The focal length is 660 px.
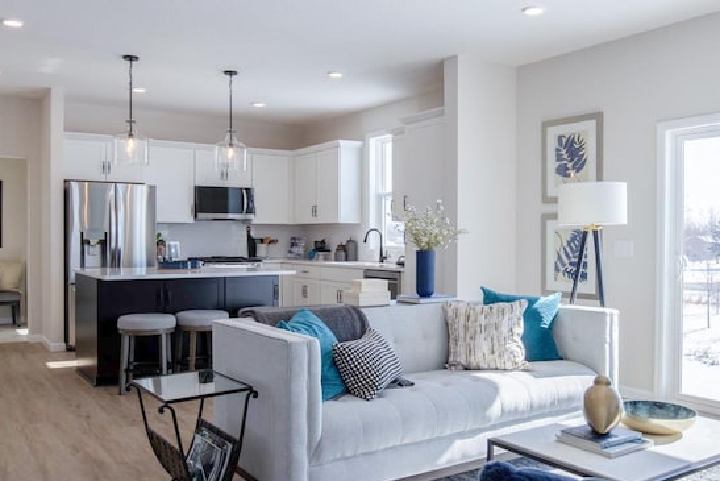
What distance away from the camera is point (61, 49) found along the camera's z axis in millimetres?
5238

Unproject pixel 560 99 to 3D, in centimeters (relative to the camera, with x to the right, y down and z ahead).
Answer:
(161, -114, 537)

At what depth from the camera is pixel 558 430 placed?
8.38 ft

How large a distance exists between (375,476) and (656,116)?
335 centimetres

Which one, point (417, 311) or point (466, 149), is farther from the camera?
point (466, 149)

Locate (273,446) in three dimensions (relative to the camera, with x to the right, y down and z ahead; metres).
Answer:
(-0.35, 0.82, 2.62)

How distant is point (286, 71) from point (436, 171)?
1.64 m

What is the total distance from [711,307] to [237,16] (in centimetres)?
374

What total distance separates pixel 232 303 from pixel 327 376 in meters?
2.85

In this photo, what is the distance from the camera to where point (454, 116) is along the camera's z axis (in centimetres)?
537

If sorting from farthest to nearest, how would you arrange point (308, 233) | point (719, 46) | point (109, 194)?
point (308, 233) > point (109, 194) > point (719, 46)

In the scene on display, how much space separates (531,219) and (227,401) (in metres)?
3.39

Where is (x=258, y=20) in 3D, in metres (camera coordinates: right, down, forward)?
(-0.69, -1.50, 4.52)

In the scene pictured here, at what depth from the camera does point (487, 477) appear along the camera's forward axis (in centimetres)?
100

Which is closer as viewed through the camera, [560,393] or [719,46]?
[560,393]

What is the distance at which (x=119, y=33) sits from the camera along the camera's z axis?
480 cm

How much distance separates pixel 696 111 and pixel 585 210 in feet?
3.80

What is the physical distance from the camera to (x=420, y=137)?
580 centimetres

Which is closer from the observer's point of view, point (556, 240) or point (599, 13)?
point (599, 13)

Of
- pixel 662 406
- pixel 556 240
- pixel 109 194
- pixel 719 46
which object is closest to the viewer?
pixel 662 406

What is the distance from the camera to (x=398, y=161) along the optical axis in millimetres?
6790

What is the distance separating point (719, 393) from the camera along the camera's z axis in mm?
4431

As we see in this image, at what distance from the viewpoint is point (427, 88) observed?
6.57 meters
